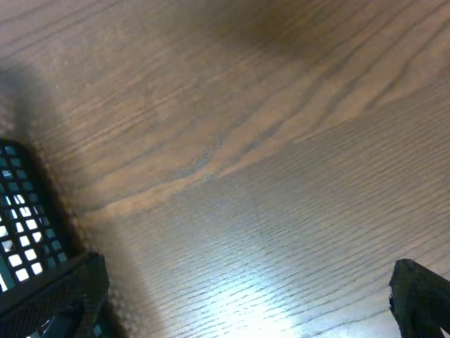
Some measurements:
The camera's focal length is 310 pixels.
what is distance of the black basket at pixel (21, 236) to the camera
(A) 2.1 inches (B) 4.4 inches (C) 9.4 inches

C

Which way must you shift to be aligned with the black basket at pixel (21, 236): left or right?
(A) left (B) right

A

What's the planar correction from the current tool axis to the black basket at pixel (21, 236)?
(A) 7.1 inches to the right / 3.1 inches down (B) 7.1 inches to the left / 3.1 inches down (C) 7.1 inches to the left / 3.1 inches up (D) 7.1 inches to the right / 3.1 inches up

B

